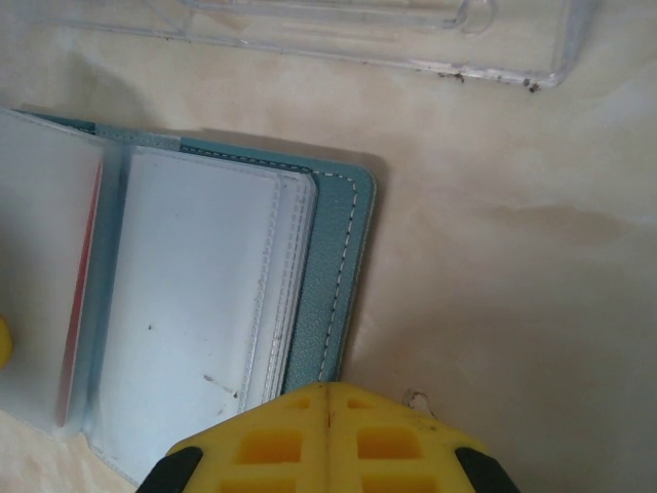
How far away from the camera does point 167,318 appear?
10.6cm

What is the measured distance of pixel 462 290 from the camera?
0.267 ft

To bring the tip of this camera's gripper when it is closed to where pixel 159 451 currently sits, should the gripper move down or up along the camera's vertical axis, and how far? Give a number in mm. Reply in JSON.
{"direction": "down", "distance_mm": 20}

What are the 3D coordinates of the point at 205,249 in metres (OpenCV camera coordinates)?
(-0.030, 0.000, 0.099)

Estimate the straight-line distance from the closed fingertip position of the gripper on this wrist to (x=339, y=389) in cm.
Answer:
1.0

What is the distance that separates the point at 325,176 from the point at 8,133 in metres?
0.124

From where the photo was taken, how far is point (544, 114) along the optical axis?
74 mm

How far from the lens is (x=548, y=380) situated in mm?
74

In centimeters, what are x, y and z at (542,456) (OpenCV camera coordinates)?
(4.0, 3.9, 7.5)

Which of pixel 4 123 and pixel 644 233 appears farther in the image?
pixel 4 123

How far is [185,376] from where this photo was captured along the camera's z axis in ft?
0.341

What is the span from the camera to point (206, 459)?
0.202 ft

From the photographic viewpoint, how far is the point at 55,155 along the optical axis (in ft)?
0.406

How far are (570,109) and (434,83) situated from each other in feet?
0.085

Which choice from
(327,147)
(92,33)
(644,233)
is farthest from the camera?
(92,33)

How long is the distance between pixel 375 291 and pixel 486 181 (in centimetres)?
3.2

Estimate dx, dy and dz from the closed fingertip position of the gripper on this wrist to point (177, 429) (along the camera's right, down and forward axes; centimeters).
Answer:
(-4.1, 1.2, 1.3)

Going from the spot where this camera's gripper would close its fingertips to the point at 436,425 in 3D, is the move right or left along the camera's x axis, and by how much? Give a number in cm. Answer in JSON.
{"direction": "right", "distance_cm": 1.8}

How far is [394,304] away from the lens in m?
0.088

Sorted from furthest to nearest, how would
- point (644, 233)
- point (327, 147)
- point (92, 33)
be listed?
point (92, 33)
point (327, 147)
point (644, 233)

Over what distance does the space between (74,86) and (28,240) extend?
5.7 cm

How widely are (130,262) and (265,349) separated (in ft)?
0.165

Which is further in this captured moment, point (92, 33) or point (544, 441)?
point (92, 33)

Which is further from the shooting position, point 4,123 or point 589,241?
point 4,123

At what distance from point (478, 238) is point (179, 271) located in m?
0.073

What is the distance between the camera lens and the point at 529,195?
7.5 cm

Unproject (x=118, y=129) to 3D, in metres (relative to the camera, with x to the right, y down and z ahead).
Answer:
(-0.067, -0.039, 0.128)
